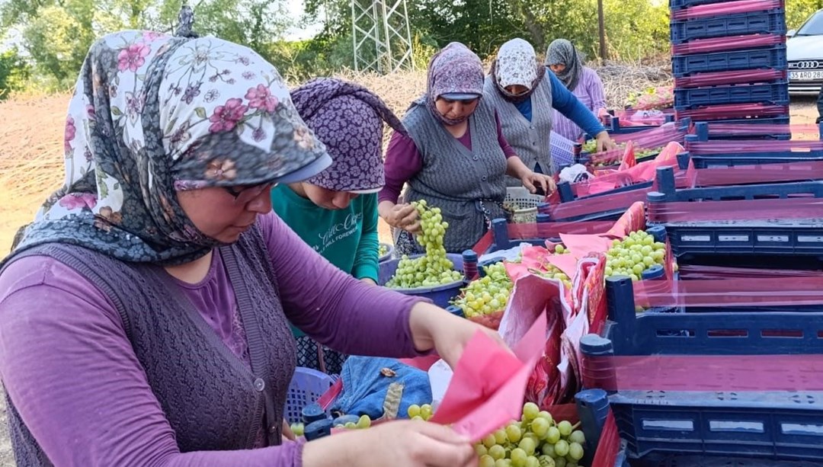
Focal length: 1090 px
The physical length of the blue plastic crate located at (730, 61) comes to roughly 0.47 meters.
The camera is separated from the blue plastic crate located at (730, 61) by 4.45 meters.
